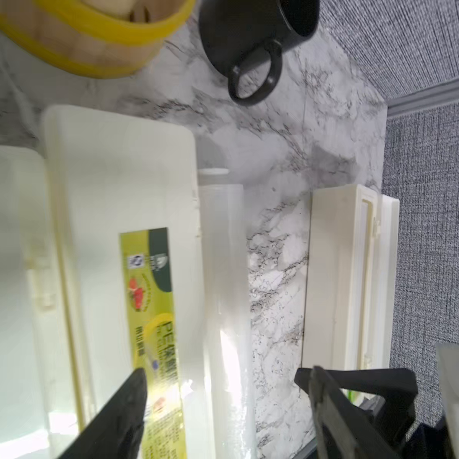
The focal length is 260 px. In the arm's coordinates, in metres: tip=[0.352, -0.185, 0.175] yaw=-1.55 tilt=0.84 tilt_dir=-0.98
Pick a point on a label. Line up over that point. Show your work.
Label: pixel (145, 247)
Where the gripper would land: (137, 322)
Error right in the image ≈ 0.005 m
Error up in the image ≈ 0.040 m
Image right, in the arm's axes = (cos(yaw), sin(yaw)) = (cos(-1.55), sin(-1.55)) = (0.021, -1.000)
Image up, in the arm's axes = (-sin(yaw), cos(yaw)) = (1.000, 0.021)
Move = error right × image right + error up × image up = 0.005 × (0.021, -1.000) + 0.040 × (1.000, 0.021) = (0.040, -0.004) m
New position = tip + move = (0.352, -0.185) + (0.040, -0.004) = (0.392, -0.189) m
Length of the move = √(0.040² + (-0.004)²) = 0.040 m
Lined up before the move (within 0.02 m)? 0.040 ≥ 0.02, so no
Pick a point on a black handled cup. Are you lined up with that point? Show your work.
Black handled cup: pixel (249, 31)
Where the gripper would land: (137, 322)
Error right in the image ≈ 0.120 m
Error up in the image ≈ 0.215 m
Image right, in the arm's axes = (cos(yaw), sin(yaw)) = (cos(-1.55), sin(-1.55)) = (0.021, -1.000)
Image up, in the arm's axes = (-sin(yaw), cos(yaw)) = (1.000, 0.021)
Move = error right × image right + error up × image up = 0.120 × (0.021, -1.000) + 0.215 × (1.000, 0.021) = (0.218, -0.115) m
New position = tip + move = (0.352, -0.185) + (0.218, -0.115) = (0.570, -0.300) m
Length of the move = √(0.218² + (-0.115)²) = 0.246 m
Lined up (within 0.02 m)? 0.246 ≥ 0.02, so no
